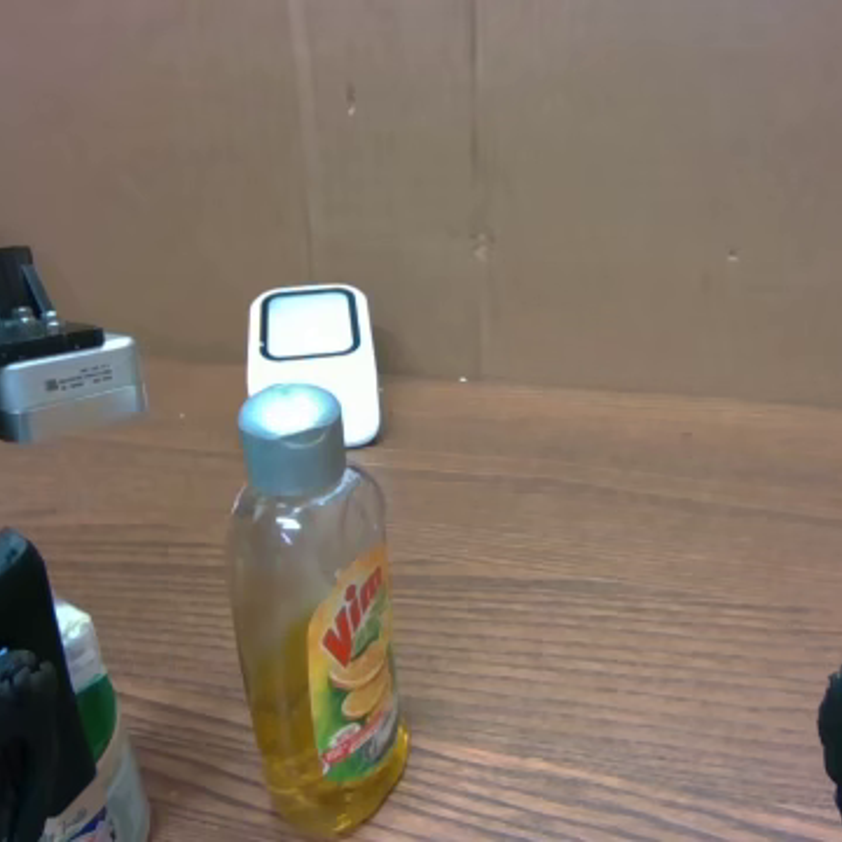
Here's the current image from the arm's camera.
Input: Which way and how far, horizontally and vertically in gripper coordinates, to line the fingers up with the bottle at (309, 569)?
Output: To line the gripper up with the bottle at (309, 569) in its own frame, it should move 4.7 cm to the left and 6.9 cm down.
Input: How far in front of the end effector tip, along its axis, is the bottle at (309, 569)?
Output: Still 12.1 cm.
